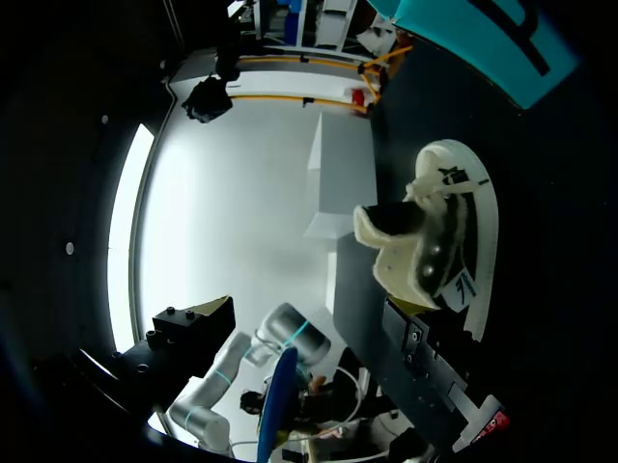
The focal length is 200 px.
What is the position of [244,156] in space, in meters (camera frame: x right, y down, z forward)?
(-0.603, -0.672, 1.768)

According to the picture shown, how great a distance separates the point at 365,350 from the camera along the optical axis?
433 mm

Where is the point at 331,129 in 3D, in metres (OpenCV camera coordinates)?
(0.058, -0.254, 0.480)

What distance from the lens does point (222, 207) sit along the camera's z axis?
1.678 m

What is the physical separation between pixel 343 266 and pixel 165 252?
1.698m

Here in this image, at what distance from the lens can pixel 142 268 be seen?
4.954 ft

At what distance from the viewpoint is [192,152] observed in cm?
173.0

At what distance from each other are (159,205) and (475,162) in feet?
7.261

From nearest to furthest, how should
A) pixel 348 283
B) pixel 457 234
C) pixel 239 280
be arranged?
pixel 457 234 → pixel 348 283 → pixel 239 280

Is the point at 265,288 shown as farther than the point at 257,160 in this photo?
No

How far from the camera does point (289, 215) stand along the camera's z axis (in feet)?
5.667

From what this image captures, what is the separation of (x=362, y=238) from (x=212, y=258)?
1671 millimetres

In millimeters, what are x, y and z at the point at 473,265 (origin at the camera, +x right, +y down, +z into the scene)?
(149, 34, 138)

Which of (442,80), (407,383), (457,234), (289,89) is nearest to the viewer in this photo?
(457,234)

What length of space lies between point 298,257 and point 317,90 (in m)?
1.848

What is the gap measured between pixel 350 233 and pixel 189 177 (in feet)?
5.652

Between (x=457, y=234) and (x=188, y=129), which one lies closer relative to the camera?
(x=457, y=234)

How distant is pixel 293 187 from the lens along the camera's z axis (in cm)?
176.5

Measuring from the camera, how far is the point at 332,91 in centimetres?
194.6

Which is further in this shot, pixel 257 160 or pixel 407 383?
pixel 257 160

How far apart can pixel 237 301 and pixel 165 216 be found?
1.063 metres

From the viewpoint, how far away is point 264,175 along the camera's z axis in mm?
1757

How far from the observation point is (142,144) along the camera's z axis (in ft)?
4.626
